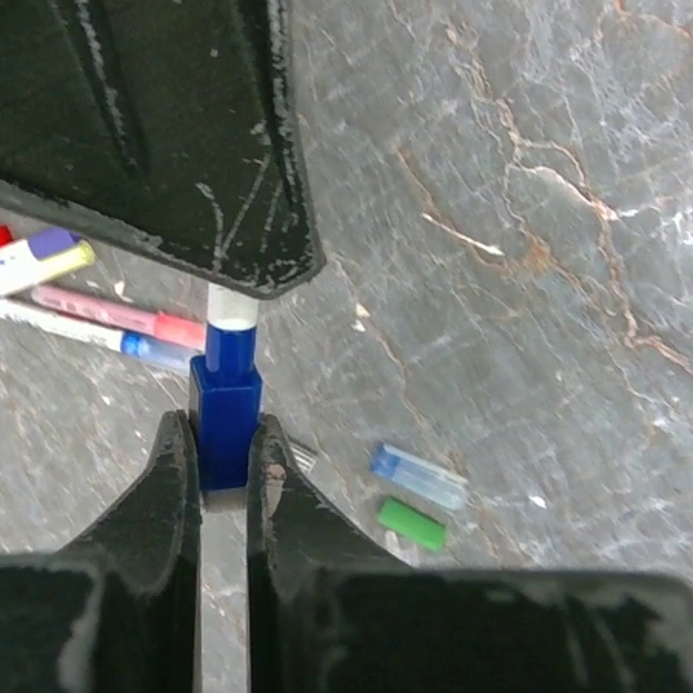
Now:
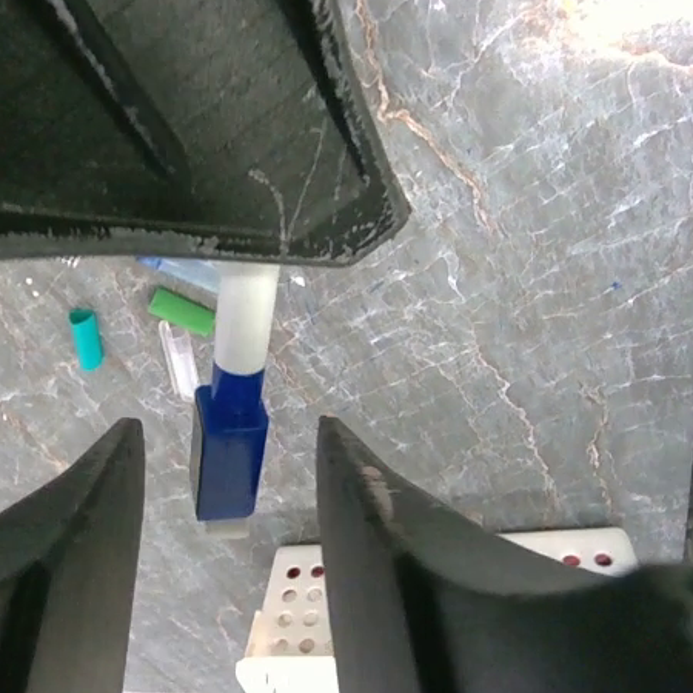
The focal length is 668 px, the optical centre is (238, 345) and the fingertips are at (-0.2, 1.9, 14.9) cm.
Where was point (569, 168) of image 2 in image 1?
out of view
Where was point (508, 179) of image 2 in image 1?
out of view
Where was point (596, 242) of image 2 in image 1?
out of view
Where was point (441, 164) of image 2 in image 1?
out of view
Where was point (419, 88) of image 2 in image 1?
[671, 316]
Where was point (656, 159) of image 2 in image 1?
out of view
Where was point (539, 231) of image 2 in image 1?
out of view
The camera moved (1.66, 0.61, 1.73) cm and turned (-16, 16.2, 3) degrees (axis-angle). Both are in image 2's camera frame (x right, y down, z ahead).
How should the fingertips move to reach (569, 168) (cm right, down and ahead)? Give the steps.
Match in image 1: out of view, so can't triangulate
Depth by eye ≈ 24.5 cm
Right of the camera = (x − centre x) × depth ÷ focal length = (569 − 238) × 24.5 ÷ 668 = 12.1 cm
Down from the camera = (y − centre y) × depth ÷ focal length = (168 − 345) × 24.5 ÷ 668 = -6.5 cm
Offset = (right, down, depth) − fingertips = (12.1, -6.5, 24.5) − (-0.2, 1.9, 14.9) = (12.3, -8.4, 9.6) cm
Between the fingers? no
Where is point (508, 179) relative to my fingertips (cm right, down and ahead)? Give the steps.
Match in image 1: out of view, so can't triangulate
Depth by eye ≈ 25.2 cm
Right of the camera = (x − centre x) × depth ÷ focal length = (508 − 238) × 25.2 ÷ 668 = 10.2 cm
Down from the camera = (y − centre y) × depth ÷ focal length = (179 − 345) × 25.2 ÷ 668 = -6.3 cm
Offset = (right, down, depth) − fingertips = (10.2, -6.3, 25.2) − (-0.2, 1.9, 14.9) = (10.4, -8.2, 10.3) cm
Between the fingers? no
